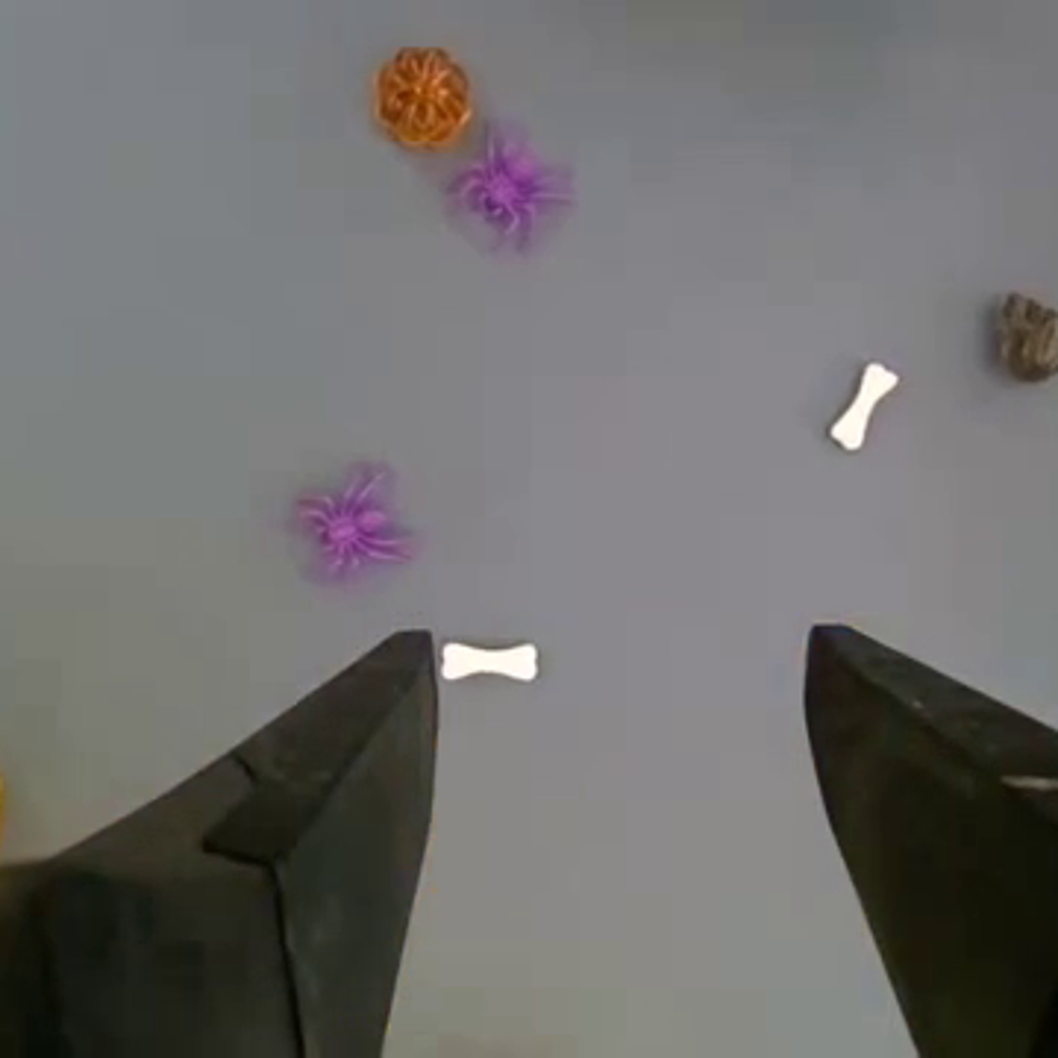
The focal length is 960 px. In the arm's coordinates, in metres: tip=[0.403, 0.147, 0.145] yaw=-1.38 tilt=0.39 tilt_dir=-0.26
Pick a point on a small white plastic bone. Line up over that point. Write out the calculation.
Small white plastic bone: pixel (486, 662)
Going straight down, the gripper lands at: (473, 589)
Offset right in the image ~ 0.002 m
Offset up in the image ~ -0.019 m
Image right, in the arm's axes = (cos(yaw), sin(yaw)) = (cos(-1.38), sin(-1.38)) = (0.190, -0.982)
Image up, in the arm's axes = (-sin(yaw), cos(yaw)) = (0.982, 0.190)
Move = offset right * image right + offset up * image up = 0.002 * (0.190, -0.982) + (-0.019) * (0.982, 0.190) = (-0.018, -0.006) m
Target = tip + move = (0.403, 0.147) + (-0.018, -0.006) = (0.385, 0.141) m
Distance to move = sqrt((-0.018)**2 + (-0.006)**2) = 0.019 m
Already lined up (within 0.02 m)? 0.019 < 0.02, so yes
